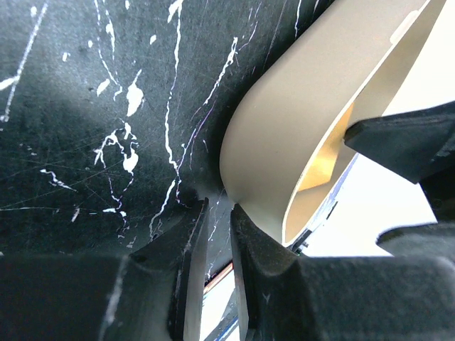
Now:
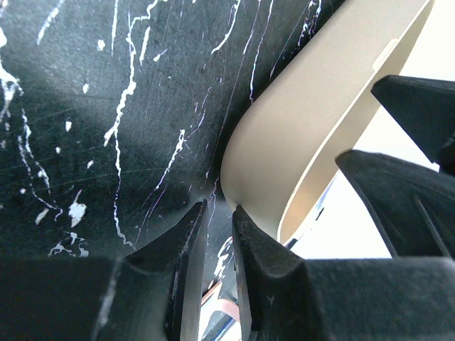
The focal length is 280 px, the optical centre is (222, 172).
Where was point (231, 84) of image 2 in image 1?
[282, 0]
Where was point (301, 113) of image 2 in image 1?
[353, 32]
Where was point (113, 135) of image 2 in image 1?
[177, 11]
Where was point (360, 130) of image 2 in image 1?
[393, 91]
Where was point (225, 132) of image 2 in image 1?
[270, 60]
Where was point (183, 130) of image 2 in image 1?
[235, 38]
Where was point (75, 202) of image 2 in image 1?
[134, 83]
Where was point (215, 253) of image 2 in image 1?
hidden
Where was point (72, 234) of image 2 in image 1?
[126, 125]
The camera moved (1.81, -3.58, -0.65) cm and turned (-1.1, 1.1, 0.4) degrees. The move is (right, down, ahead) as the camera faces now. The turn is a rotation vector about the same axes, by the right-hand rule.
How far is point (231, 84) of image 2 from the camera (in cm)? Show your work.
Match in image 1: (282, 0)
Lens distortion: small
Without the rotation = (282, 0) rotated by (1.1, -1.1, -0.4) degrees = (276, -7)
Parallax in y = -7 − 84 = -91 px
Pixels from centre = -7 − 172 = -179 px
Depth = (focal length × move down − pixels from centre × move ahead) / parallax = (280 × (-3.58) − (-179) × (-0.65)) / (-91) = (-1002.4 − 116.35) / (-91) = -1118.75 / (-91) = 12.3 cm
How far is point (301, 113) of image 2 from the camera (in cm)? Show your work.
Match in image 1: (353, 32)
Lens distortion: small
Without the rotation = (353, 32) rotated by (1.1, -1.1, -0.4) degrees = (347, 26)
Parallax in y = 26 − 113 = -87 px
Pixels from centre = 26 − 172 = -146 px
Depth = (focal length × move down − pixels from centre × move ahead) / parallax = (280 × (-3.58) − (-146) × (-0.65)) / (-87) = (-1002.4 − 94.9) / (-87) = -1097.3 / (-87) = 12.6 cm
